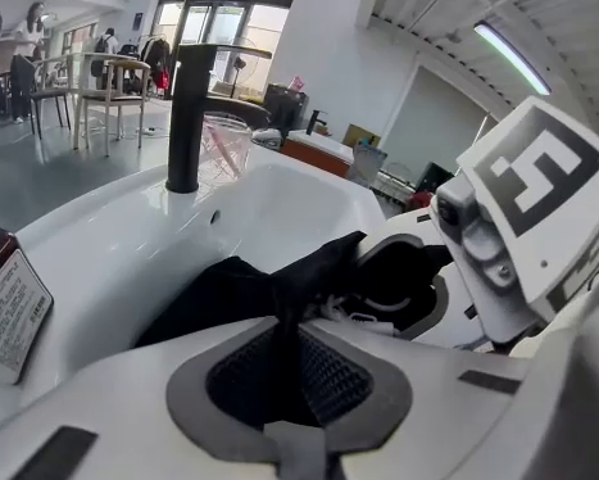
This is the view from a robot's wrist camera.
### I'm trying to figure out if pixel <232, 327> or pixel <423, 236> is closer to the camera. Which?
Pixel <232, 327>

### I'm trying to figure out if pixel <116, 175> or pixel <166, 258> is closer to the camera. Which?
Pixel <166, 258>

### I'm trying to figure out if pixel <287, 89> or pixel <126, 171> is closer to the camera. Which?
Pixel <126, 171>

